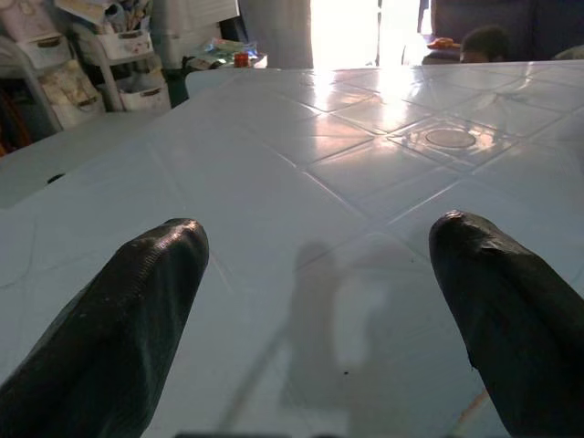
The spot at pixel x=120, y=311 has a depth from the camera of 61 millimeters.
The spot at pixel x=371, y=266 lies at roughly 218 millimeters from the camera.
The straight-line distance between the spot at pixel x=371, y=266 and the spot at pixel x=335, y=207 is 71 millimeters.
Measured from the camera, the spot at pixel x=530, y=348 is 65 millimeters away.
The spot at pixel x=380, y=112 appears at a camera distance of 468 millimeters.
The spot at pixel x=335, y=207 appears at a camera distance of 277 millimeters.
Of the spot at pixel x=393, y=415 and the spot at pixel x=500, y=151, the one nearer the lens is the spot at pixel x=393, y=415.
